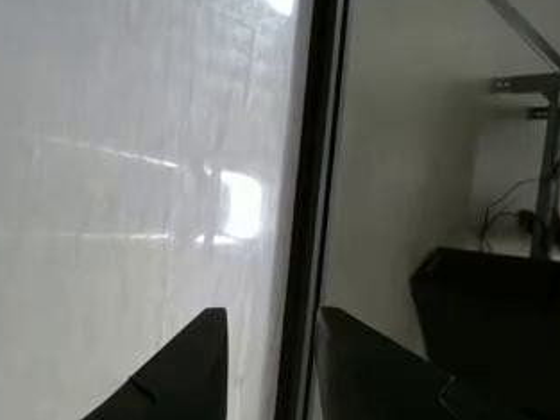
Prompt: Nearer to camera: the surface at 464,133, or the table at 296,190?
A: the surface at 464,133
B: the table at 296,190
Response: B: the table at 296,190

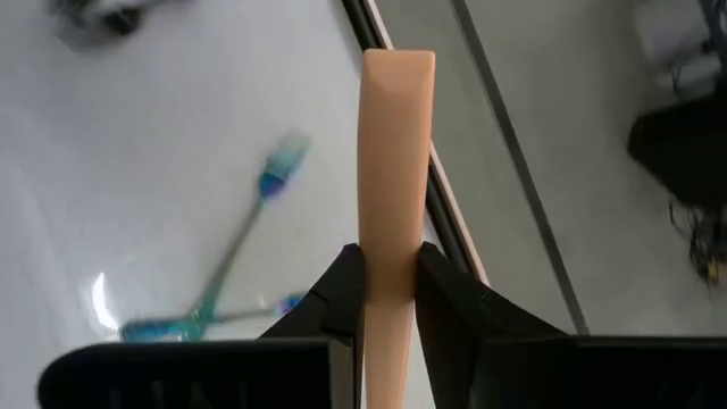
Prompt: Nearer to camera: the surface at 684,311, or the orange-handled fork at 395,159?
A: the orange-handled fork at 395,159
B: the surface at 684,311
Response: A: the orange-handled fork at 395,159

